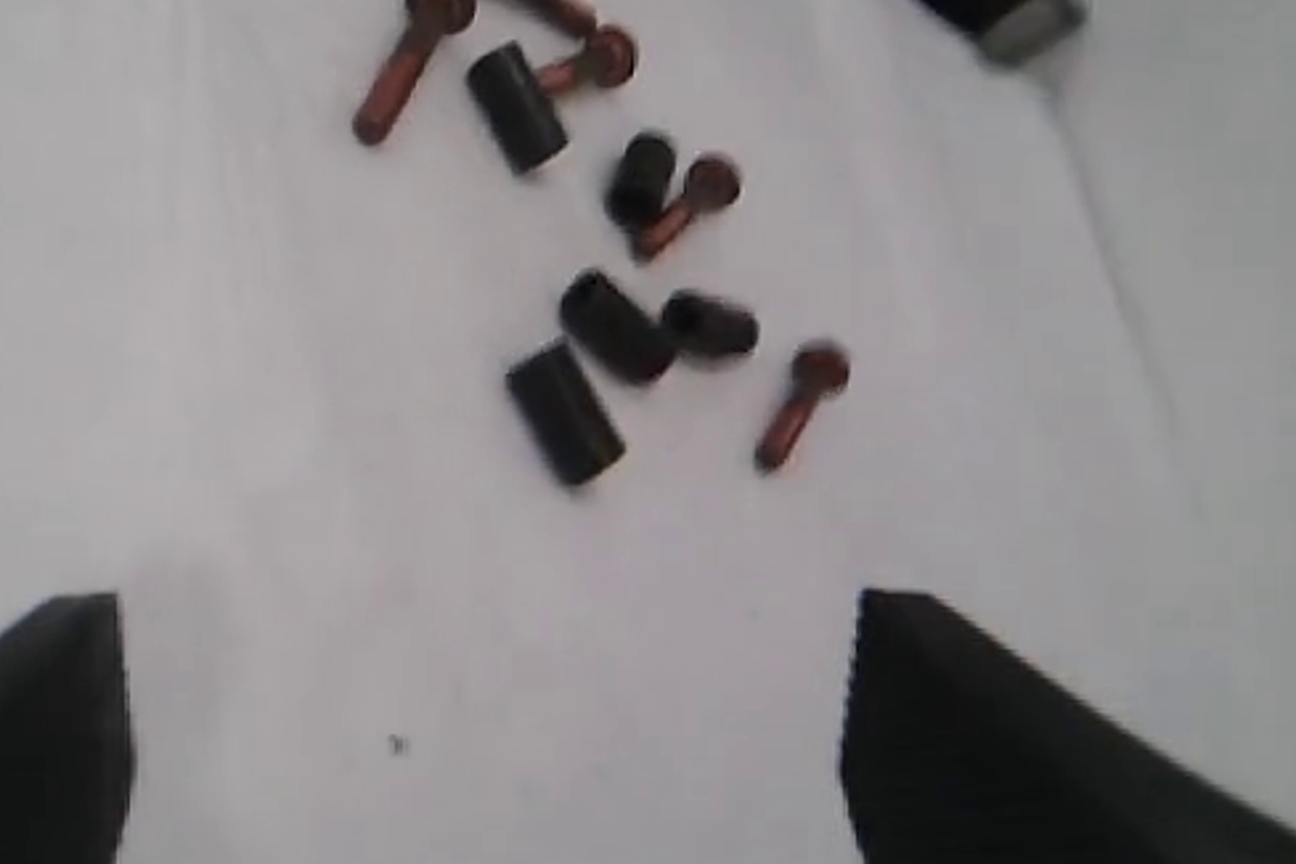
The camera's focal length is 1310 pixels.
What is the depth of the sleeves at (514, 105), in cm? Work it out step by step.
Real size ≈ 3.7 cm
Opposite edges: (486, 53), (546, 162)
Apparent size = √((546 - 486)² + (162 - 53)²) = 124 px
Depth = focal length · real size / apparent size = 1310 · 3.7 / 124 = 39.1 cm
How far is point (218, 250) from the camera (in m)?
0.28
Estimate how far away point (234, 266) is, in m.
0.28
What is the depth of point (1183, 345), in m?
0.85
